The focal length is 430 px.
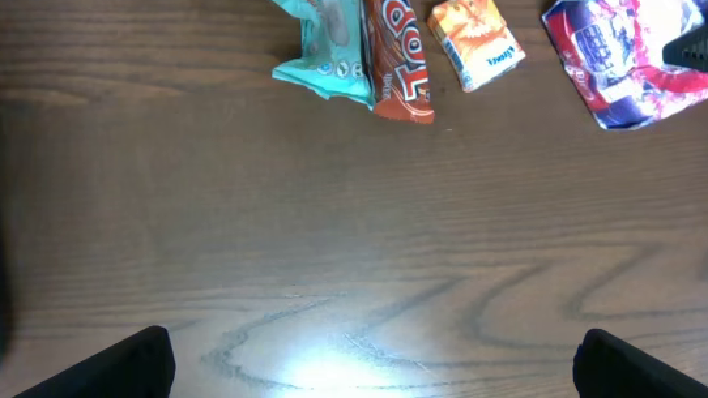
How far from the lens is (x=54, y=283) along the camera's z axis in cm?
33.1

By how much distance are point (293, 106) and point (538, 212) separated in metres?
0.231

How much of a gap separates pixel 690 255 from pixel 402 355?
285mm

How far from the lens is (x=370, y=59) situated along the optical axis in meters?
0.338

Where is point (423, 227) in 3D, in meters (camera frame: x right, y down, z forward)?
(0.059, 0.024, 0.358)

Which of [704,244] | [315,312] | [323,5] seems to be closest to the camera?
[323,5]

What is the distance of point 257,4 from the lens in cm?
35.6

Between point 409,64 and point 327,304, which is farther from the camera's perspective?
point 327,304

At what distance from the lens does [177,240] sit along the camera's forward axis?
340 mm

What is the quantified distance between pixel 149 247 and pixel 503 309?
0.296 meters

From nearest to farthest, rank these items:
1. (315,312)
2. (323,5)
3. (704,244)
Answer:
1. (323,5)
2. (315,312)
3. (704,244)

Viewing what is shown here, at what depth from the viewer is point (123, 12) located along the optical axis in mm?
346

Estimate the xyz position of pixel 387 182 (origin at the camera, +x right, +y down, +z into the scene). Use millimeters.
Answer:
(28, -14, 357)

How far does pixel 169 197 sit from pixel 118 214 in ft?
0.132

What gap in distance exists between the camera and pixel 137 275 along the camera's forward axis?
0.336 m

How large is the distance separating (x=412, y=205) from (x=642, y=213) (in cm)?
21.6

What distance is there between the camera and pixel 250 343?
341 mm

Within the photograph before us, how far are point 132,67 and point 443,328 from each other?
0.331 metres

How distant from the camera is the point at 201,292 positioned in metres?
0.340

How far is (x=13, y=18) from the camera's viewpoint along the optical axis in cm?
33.9

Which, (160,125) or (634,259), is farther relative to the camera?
(634,259)

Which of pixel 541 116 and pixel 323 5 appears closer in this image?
pixel 323 5

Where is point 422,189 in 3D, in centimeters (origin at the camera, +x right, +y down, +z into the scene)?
(5.8, -0.8, 36.0)
